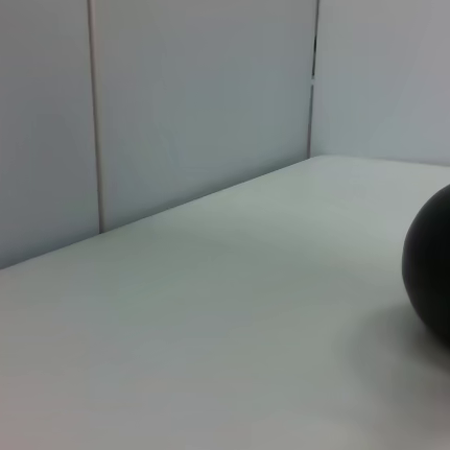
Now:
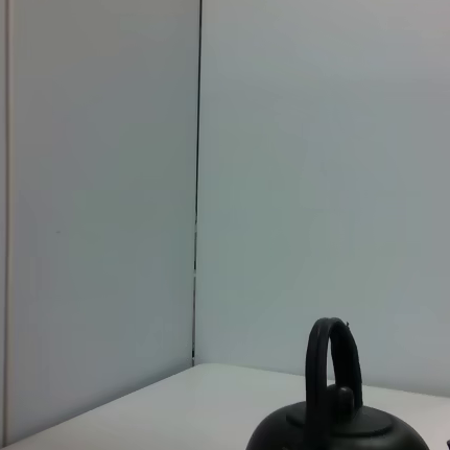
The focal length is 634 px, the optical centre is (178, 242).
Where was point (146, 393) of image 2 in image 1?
[259, 184]
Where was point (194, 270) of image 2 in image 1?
[316, 43]
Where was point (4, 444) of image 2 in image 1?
[102, 229]
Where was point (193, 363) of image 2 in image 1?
[309, 155]
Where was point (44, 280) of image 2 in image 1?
[138, 38]
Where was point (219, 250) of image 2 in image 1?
[349, 14]
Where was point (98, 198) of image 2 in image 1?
out of view
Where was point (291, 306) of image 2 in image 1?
[439, 82]
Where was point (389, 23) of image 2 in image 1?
out of view
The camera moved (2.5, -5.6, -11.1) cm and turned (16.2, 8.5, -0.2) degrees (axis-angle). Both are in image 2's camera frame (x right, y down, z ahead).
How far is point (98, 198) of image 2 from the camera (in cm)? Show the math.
Same point in image 1: out of view, so can't triangulate
Estimated depth ≈ 74.8 cm
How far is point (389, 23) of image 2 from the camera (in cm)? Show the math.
Same point in image 1: out of view, so can't triangulate
Estimated depth ≈ 84.2 cm
